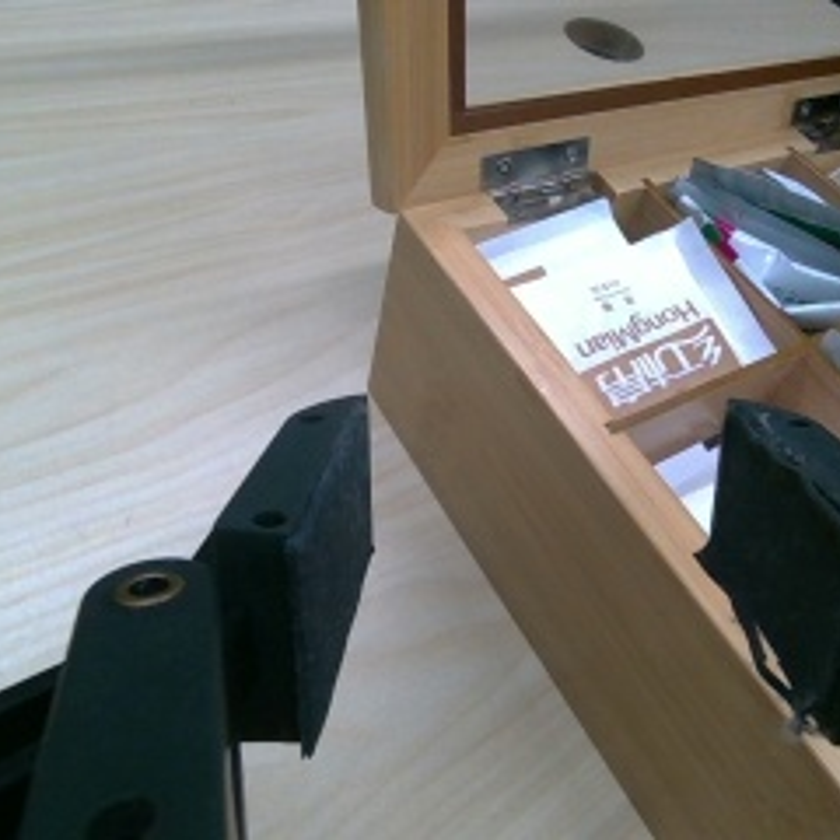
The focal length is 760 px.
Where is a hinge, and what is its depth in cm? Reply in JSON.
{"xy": [537, 180], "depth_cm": 21.6}
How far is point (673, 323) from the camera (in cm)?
20.3
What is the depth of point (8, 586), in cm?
18.9
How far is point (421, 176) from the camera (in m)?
0.196
